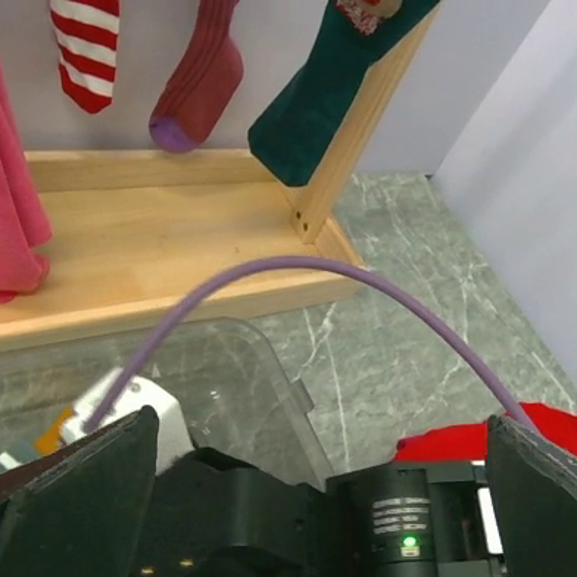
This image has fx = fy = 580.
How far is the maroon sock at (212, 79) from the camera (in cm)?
60.9
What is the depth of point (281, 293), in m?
0.691
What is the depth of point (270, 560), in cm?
25.1
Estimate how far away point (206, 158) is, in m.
0.759
